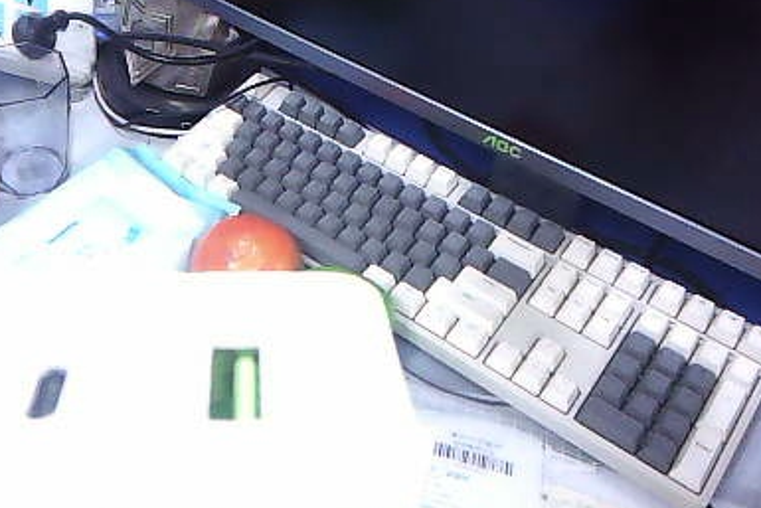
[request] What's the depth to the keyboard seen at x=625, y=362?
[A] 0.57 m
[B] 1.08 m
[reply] A
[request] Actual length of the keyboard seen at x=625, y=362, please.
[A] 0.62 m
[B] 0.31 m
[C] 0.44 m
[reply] C
